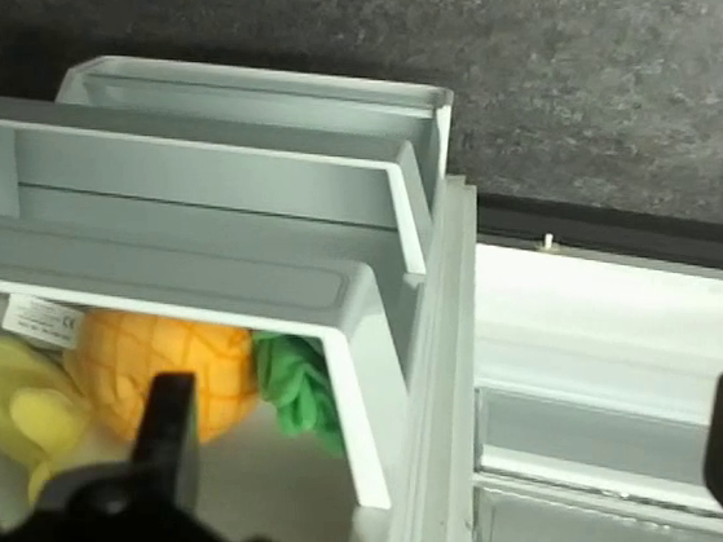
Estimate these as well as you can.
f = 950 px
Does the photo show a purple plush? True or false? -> false
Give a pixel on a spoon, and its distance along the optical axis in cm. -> not in view
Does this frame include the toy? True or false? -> true
